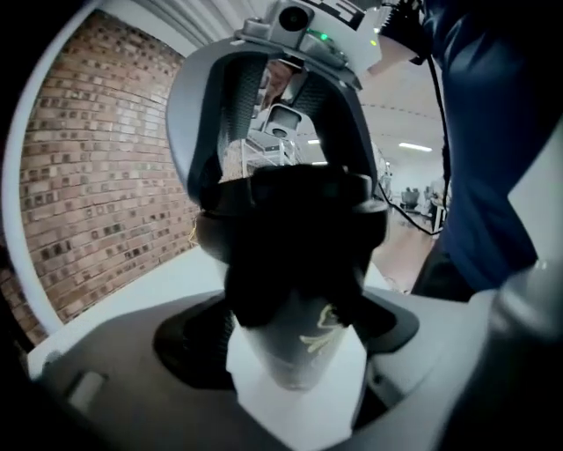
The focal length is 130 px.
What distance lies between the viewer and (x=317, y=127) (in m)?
0.097

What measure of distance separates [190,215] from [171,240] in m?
0.283

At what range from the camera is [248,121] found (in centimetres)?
10.7

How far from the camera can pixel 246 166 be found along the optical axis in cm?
189.5

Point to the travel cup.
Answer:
[298,353]

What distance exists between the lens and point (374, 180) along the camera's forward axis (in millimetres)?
78

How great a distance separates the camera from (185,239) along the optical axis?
3.221 feet

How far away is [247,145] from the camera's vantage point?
5.670 ft

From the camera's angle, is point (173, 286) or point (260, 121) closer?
point (260, 121)

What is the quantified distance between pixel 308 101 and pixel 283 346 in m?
0.205

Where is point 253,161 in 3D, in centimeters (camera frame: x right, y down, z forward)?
(-48.2, -94.5, 185.6)

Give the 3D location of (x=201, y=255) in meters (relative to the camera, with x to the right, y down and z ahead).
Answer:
(-0.289, 0.106, 0.405)

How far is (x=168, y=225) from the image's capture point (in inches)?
32.56

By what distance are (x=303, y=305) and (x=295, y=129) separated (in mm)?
161

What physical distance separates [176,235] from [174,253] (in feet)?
0.474

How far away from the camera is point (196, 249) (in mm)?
442
